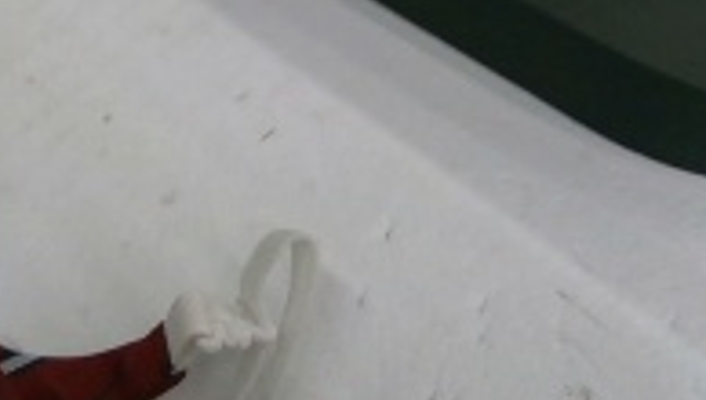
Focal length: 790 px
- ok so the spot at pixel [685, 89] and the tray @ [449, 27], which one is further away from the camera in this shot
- The tray @ [449, 27].
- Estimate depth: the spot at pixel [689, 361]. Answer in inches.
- ~7.5 in.
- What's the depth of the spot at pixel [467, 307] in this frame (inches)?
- ~7.6 in.
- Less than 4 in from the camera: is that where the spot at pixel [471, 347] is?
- No.
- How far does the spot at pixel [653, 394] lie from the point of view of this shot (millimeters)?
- ~186 mm.
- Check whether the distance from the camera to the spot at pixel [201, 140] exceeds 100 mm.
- Yes.
